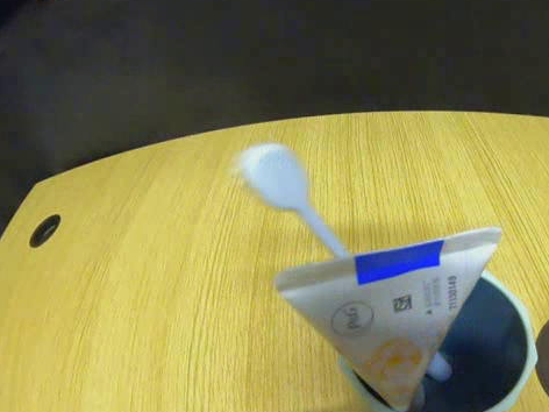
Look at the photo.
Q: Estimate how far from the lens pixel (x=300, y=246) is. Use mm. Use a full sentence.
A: The distance from the camera to pixel (x=300, y=246) is 287 mm.
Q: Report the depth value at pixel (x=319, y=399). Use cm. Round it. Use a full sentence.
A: The depth of pixel (x=319, y=399) is 19 cm.
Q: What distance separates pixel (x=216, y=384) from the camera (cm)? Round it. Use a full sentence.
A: The distance from the camera to pixel (x=216, y=384) is 22 cm.
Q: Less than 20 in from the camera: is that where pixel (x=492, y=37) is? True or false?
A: true
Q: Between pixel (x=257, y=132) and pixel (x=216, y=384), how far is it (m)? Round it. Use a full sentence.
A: The straight-line distance between pixel (x=216, y=384) and pixel (x=257, y=132) is 0.30 m.
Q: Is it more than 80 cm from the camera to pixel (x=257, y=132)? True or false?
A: false
